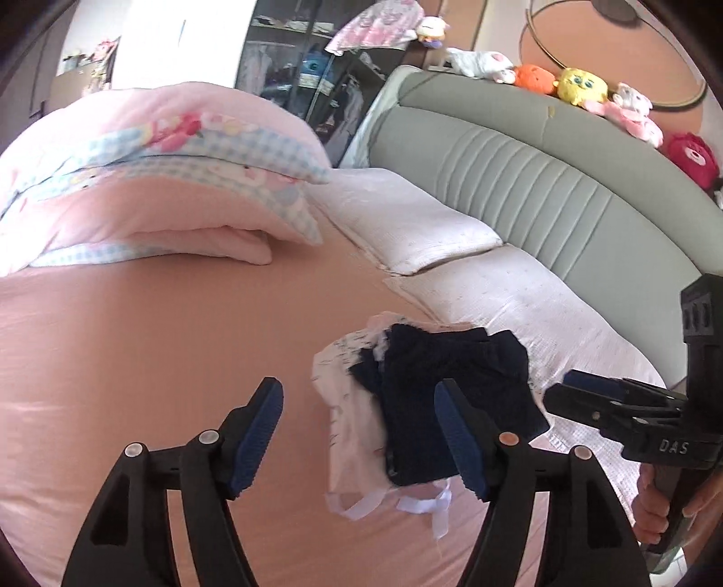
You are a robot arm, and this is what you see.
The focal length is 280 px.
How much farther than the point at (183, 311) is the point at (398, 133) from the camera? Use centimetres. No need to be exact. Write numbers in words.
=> Fifty-four centimetres.
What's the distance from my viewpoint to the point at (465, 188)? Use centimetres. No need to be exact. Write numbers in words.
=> Seventy-one centimetres.
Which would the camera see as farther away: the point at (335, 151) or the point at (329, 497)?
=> The point at (335, 151).
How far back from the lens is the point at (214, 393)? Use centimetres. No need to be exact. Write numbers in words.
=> Twenty-six centimetres.
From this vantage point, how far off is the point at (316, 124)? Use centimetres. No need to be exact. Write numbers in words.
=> One hundred forty-three centimetres.
